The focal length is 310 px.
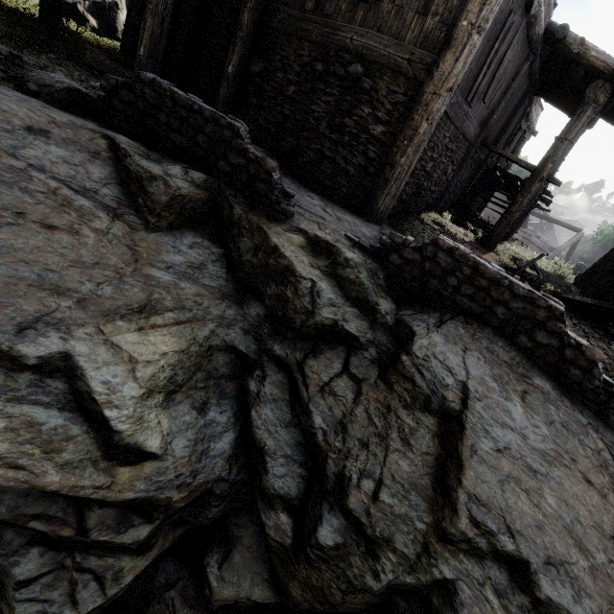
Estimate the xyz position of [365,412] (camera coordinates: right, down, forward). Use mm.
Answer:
(717, 1298, 3793)

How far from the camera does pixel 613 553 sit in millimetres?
3055

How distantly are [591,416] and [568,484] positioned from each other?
3.42 ft

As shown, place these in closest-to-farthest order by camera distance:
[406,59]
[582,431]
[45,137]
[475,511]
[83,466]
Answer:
[83,466]
[475,511]
[45,137]
[582,431]
[406,59]

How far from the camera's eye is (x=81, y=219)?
3.26 m

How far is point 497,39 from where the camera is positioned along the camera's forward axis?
6242 millimetres

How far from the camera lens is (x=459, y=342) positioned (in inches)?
156

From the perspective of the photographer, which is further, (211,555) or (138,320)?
(211,555)

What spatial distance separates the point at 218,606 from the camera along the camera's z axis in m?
3.60

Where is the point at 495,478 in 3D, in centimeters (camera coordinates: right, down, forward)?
(194, 176, 316)

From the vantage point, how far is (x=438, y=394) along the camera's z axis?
12.1 ft

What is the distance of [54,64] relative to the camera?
561 centimetres

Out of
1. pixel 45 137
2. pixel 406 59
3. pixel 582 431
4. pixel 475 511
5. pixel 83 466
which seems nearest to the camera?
pixel 83 466

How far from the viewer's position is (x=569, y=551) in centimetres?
293

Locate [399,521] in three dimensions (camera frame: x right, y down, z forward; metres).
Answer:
(0.93, 2.16, 3.09)

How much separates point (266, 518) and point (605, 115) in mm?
15571

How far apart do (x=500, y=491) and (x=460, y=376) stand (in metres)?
1.20

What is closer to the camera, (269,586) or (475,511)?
(475,511)

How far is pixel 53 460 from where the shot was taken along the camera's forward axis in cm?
258

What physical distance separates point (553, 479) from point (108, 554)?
4.70m

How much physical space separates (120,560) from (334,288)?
3887 mm

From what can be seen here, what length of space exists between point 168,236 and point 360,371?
9.94 feet

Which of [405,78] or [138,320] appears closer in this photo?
[138,320]
